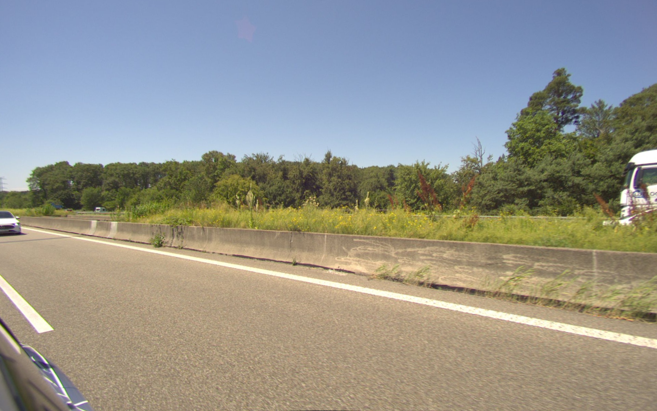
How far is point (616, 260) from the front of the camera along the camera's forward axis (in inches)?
185

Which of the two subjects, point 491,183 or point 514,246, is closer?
point 514,246

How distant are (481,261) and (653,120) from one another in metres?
47.8

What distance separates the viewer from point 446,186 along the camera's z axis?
32765mm

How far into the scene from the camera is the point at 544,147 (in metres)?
40.8

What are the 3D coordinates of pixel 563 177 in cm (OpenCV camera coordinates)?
(2372, -253, 3371)

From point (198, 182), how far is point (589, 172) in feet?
233

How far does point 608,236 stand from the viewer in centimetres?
545

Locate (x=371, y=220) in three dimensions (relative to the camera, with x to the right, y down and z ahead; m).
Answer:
(1.08, 0.36, 7.73)

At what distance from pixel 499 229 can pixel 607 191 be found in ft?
112

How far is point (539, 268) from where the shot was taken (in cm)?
520

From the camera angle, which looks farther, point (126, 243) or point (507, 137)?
point (507, 137)

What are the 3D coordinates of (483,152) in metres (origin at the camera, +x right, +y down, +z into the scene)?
(24.91, -7.83, 53.01)

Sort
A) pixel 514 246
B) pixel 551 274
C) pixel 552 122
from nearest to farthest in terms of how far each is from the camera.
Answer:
pixel 551 274, pixel 514 246, pixel 552 122

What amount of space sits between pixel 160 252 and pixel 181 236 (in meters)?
1.13

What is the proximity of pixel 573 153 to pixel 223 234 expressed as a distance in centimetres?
4385

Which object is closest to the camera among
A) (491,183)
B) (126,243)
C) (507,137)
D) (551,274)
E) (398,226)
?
(551,274)

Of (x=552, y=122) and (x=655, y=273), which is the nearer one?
(x=655, y=273)

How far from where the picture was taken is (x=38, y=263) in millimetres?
9229

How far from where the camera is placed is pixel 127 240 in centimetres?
1501

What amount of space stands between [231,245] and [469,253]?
6.83 meters

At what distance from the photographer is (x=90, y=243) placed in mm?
14517

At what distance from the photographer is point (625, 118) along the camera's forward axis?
4916 centimetres
